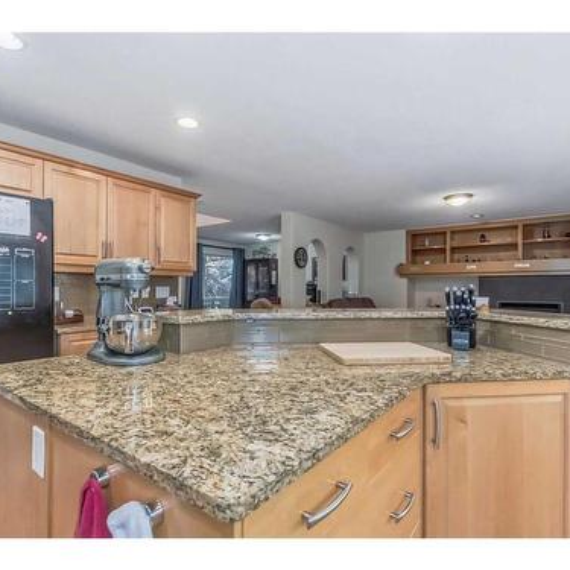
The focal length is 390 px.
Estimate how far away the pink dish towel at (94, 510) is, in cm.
69.8
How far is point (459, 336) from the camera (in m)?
1.789
